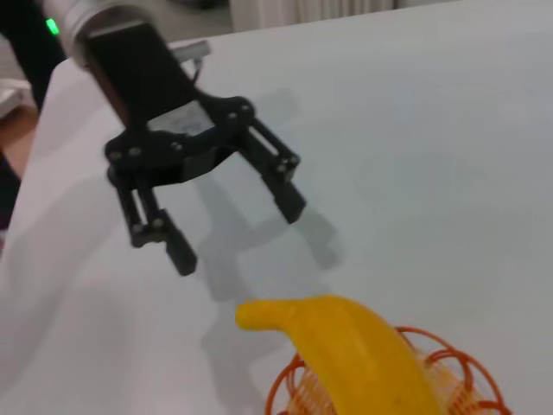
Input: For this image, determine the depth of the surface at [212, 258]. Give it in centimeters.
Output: 38.6 centimeters
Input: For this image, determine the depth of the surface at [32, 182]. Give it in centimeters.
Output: 46.3 centimeters
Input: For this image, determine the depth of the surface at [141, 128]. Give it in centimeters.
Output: 26.7 centimeters
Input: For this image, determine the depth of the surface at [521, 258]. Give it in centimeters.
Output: 36.3 centimeters
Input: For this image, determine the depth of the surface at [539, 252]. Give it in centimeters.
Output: 36.6 centimeters
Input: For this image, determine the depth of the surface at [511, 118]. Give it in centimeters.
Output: 47.0 centimeters
